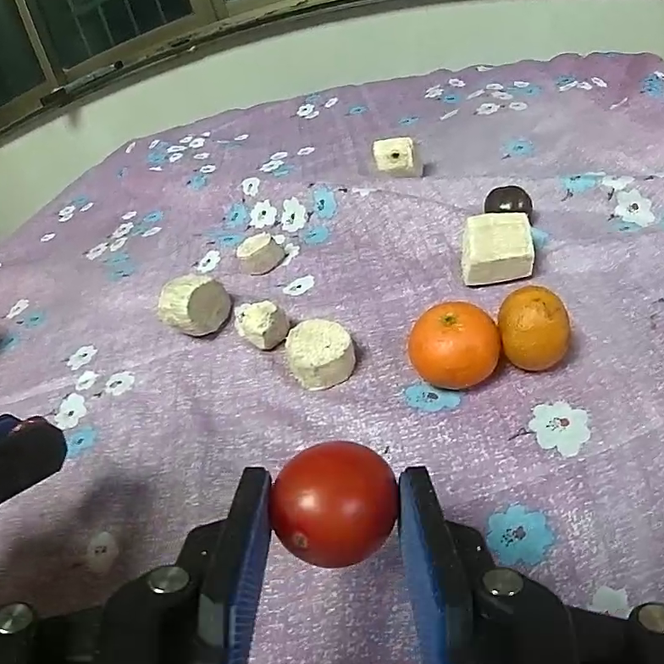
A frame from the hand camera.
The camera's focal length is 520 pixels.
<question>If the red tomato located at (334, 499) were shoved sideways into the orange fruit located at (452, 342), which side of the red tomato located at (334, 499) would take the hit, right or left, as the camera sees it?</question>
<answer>right</answer>
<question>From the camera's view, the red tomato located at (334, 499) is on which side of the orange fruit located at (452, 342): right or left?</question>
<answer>left</answer>
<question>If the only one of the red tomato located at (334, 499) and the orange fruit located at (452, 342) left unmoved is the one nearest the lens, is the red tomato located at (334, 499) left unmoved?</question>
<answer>yes</answer>
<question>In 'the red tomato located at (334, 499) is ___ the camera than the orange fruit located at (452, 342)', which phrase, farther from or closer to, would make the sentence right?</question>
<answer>closer to</answer>
